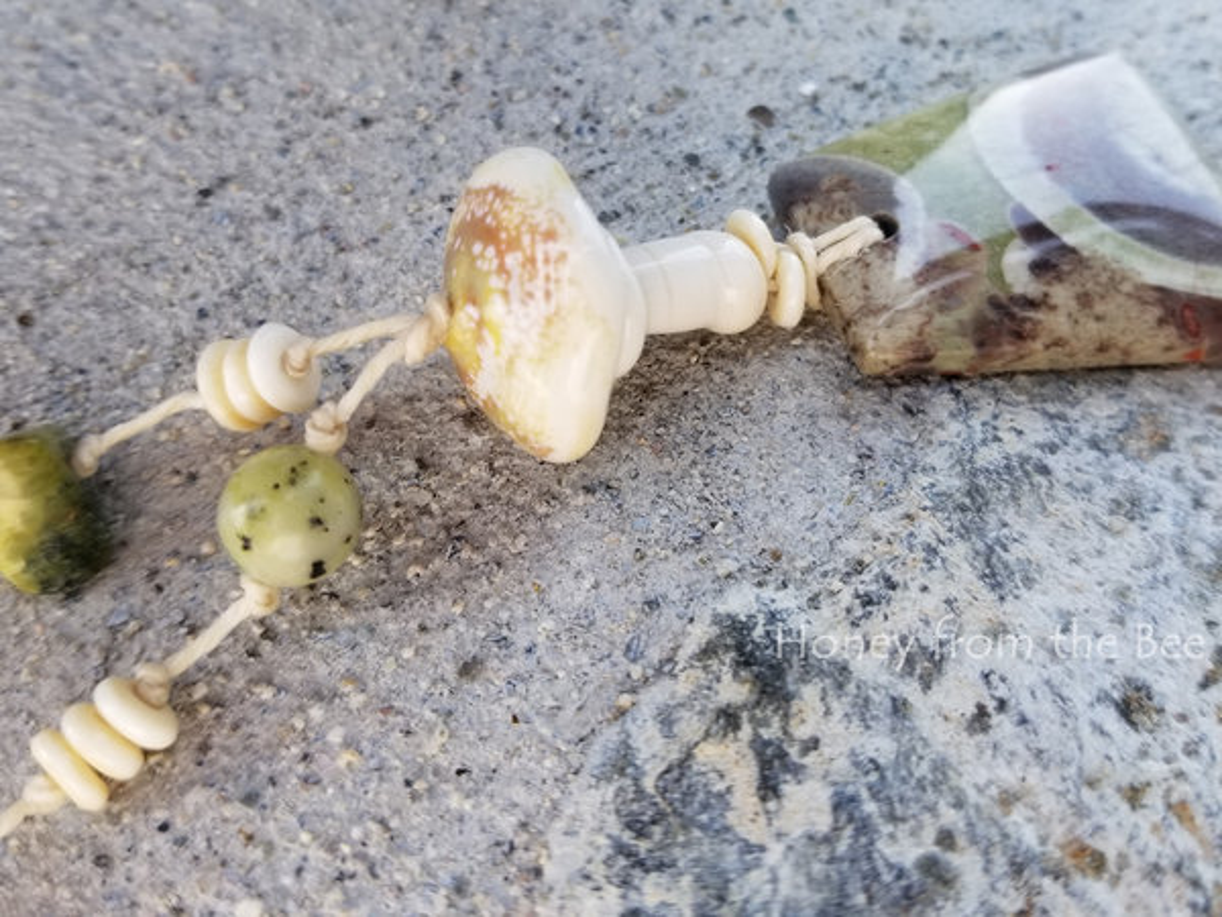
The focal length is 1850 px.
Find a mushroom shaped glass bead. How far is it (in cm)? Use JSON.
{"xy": [540, 304], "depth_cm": 10.3}
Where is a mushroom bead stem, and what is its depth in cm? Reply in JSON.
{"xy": [699, 284], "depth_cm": 11.2}
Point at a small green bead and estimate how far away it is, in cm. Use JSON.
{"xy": [290, 516], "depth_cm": 10.3}
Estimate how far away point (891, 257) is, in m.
0.12
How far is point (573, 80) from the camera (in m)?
0.14
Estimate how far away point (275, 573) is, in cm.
10.4
